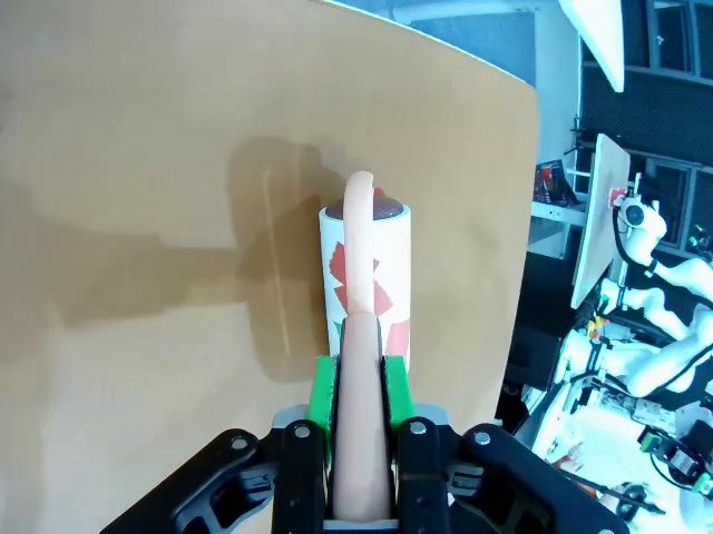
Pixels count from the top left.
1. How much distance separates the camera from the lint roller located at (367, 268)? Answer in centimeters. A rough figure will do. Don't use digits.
Sixteen centimetres
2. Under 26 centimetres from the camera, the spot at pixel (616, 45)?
No
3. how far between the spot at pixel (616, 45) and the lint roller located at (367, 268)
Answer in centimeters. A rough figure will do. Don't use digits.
Eighty centimetres
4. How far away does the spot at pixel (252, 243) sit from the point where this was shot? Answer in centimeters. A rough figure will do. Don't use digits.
Eighteen centimetres
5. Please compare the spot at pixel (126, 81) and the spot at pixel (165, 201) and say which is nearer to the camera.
The spot at pixel (126, 81)
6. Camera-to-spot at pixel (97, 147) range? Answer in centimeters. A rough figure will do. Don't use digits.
Twelve centimetres
